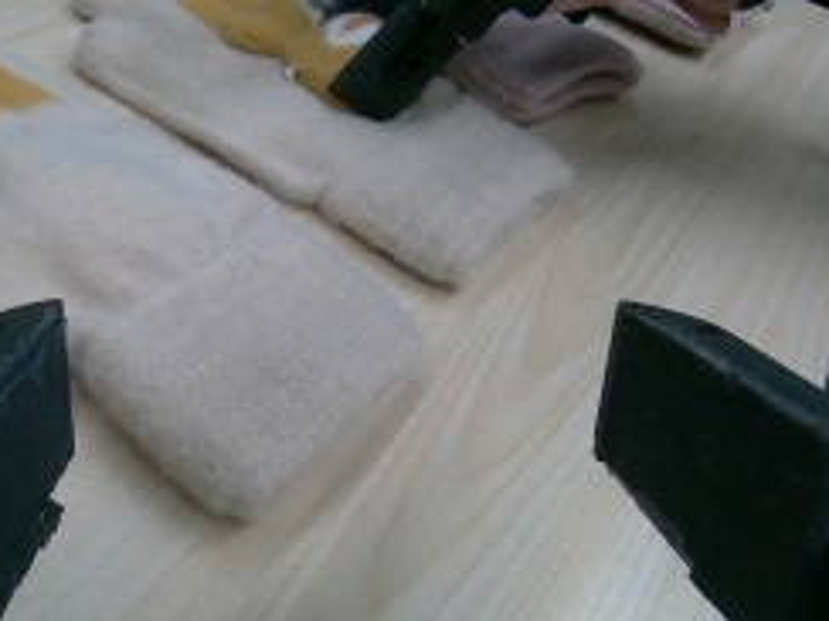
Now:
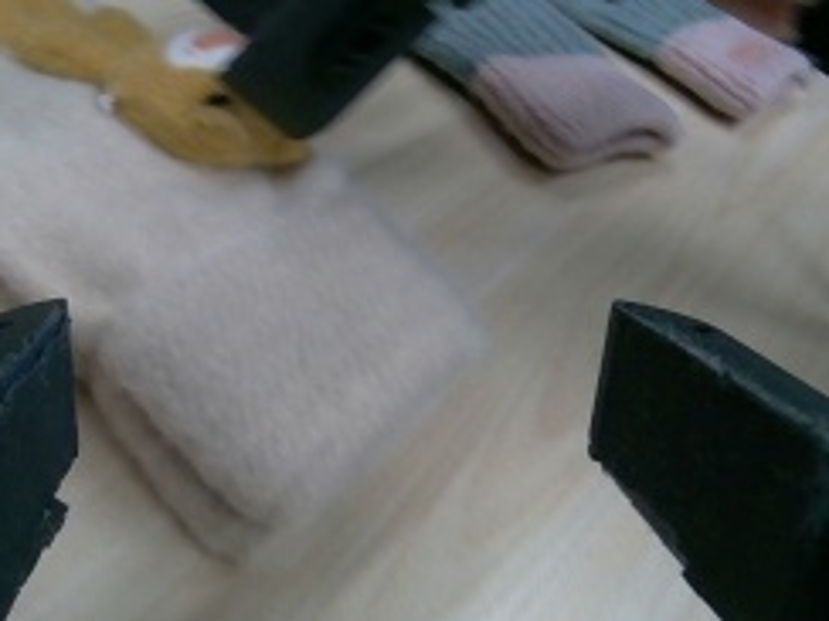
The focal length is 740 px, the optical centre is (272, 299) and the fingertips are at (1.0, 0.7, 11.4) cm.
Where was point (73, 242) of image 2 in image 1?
[65, 260]
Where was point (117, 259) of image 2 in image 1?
[104, 275]
